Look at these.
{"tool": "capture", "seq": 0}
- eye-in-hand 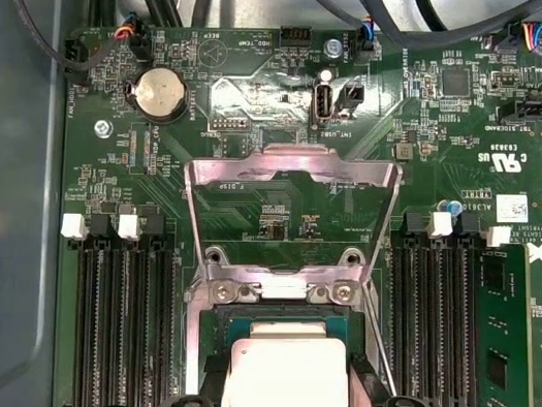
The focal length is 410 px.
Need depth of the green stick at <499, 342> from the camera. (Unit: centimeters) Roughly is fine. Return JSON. {"value_cm": 15}
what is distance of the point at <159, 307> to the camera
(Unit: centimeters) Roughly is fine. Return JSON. {"value_cm": 16}
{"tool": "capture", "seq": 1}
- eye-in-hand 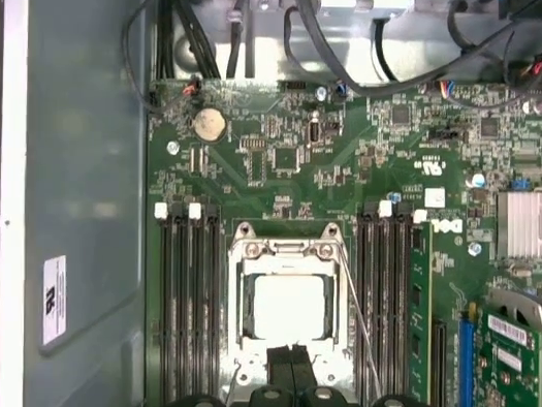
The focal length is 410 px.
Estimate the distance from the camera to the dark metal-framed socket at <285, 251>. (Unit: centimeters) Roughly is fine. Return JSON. {"value_cm": 26}
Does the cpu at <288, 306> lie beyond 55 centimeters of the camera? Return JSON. {"value": false}
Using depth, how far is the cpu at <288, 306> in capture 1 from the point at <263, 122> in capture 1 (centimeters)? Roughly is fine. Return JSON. {"value_cm": 12}
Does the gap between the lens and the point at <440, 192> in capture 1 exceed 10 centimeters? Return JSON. {"value": true}
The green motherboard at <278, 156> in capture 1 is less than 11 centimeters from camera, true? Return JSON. {"value": false}
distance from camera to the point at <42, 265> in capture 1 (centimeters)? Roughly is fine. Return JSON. {"value_cm": 14}
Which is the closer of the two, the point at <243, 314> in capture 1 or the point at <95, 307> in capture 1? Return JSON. {"value": "point at <95, 307> in capture 1"}
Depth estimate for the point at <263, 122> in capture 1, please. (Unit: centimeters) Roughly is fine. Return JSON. {"value_cm": 26}
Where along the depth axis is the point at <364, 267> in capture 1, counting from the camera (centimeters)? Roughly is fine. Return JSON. {"value_cm": 26}
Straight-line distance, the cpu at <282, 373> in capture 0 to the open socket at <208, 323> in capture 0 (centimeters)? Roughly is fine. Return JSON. {"value_cm": 3}
